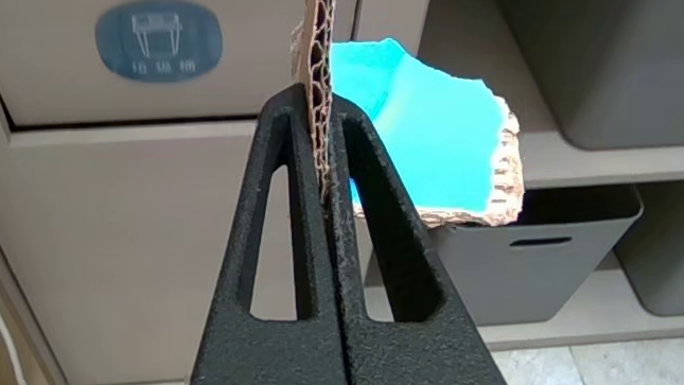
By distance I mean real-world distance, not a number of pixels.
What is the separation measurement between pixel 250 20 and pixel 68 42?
14.3 centimetres

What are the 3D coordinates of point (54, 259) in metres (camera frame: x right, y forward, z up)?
(-0.316, 0.738, -0.073)

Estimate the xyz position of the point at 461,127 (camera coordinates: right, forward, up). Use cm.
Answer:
(2.6, 15.9, 1.5)

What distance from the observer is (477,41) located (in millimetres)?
907

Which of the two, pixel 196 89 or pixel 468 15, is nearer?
pixel 196 89

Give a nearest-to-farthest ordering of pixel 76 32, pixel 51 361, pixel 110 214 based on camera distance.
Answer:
1. pixel 76 32
2. pixel 110 214
3. pixel 51 361

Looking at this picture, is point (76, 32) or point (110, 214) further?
point (110, 214)

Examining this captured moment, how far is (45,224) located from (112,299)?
0.569 feet

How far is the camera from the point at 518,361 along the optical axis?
3.721ft

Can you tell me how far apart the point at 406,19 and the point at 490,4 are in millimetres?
452

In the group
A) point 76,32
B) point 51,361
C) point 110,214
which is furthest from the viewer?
point 51,361

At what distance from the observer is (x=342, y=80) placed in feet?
0.50

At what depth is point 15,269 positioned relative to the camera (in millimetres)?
742

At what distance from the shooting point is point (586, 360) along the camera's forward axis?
1152 mm

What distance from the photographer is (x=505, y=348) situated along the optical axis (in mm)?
1132

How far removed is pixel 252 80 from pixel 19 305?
1.354ft

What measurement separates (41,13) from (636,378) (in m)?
1.02

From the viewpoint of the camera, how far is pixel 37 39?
1.651 feet

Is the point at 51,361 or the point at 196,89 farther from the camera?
the point at 51,361

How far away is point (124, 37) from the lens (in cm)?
51.9

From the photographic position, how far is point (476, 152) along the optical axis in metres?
0.16

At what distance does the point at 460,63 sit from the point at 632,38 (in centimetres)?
24.1

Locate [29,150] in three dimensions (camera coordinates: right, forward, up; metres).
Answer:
(-0.280, 0.591, 0.038)
